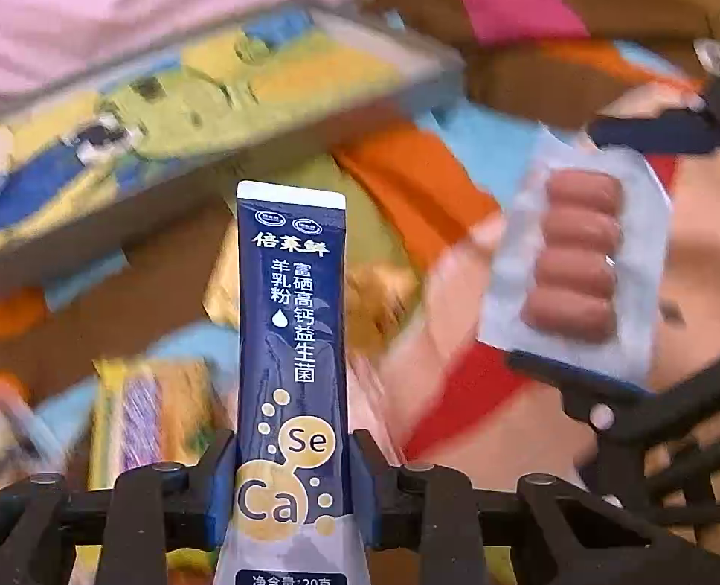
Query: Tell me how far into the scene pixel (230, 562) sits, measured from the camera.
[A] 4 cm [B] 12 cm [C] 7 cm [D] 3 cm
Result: B
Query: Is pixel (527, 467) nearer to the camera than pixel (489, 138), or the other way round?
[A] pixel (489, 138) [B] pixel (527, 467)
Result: B
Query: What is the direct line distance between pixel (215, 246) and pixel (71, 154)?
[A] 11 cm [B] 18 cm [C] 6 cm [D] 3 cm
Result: B
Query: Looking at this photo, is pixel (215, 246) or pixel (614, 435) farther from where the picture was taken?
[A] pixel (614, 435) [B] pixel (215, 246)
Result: B
